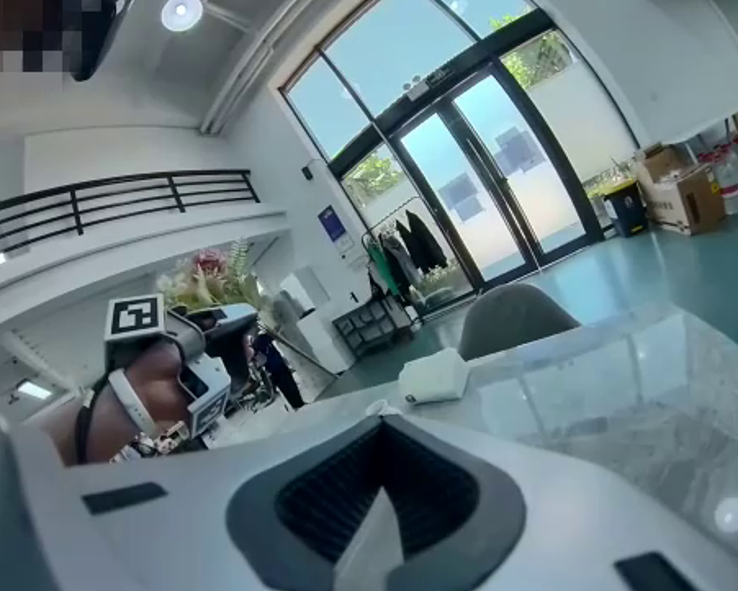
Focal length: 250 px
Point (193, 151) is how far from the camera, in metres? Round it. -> It's about 3.28 metres away.
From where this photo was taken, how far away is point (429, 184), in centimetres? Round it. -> I'd say 298 centimetres.
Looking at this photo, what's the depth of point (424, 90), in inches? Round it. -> It's 98 inches away.
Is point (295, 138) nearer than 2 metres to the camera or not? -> No.
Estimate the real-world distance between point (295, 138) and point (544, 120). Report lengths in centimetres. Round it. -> 334 centimetres
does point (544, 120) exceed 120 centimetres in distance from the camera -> Yes.
